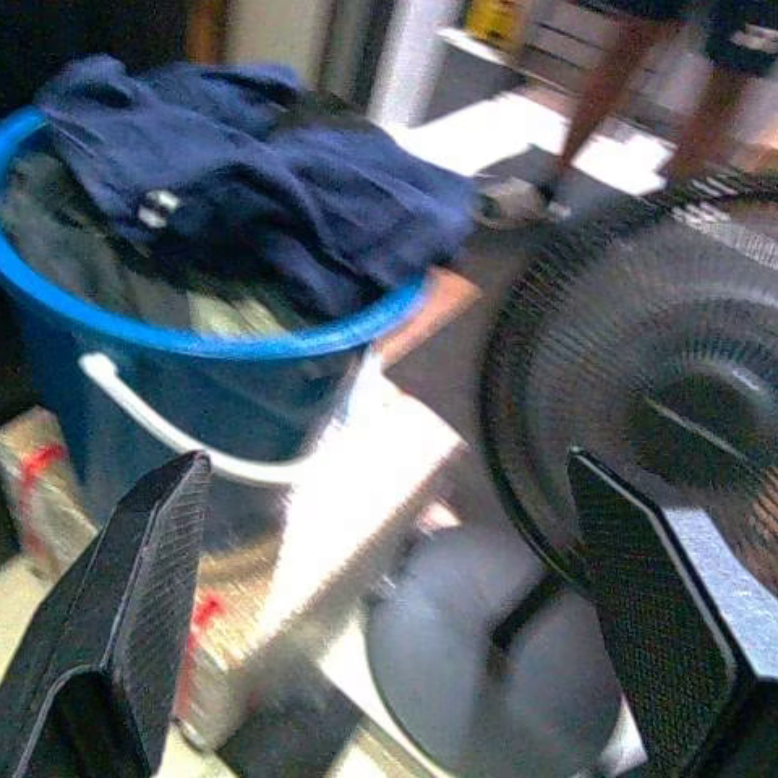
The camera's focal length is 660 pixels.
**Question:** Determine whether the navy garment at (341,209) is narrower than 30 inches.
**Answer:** Yes

